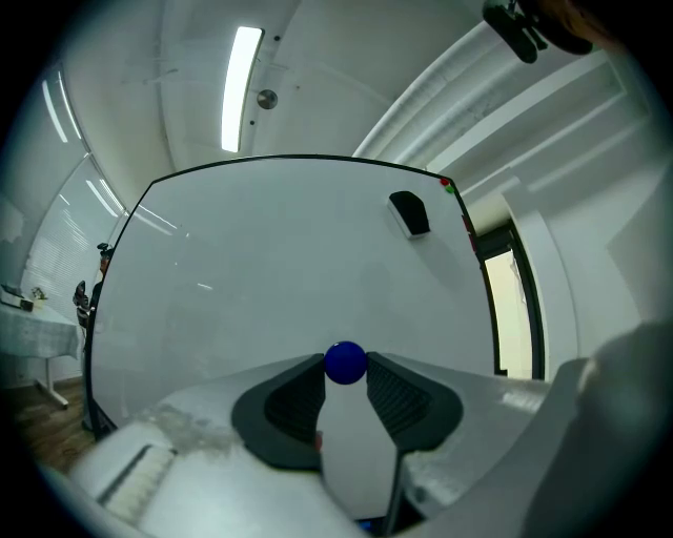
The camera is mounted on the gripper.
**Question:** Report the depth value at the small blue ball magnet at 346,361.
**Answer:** ~9.9 cm

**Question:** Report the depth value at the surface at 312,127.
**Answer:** ~136.6 cm

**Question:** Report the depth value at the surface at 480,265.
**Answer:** ~31.7 cm

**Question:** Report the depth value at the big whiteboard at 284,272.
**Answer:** ~27.7 cm

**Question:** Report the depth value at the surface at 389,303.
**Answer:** ~27.2 cm

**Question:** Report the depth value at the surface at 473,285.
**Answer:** ~29.8 cm

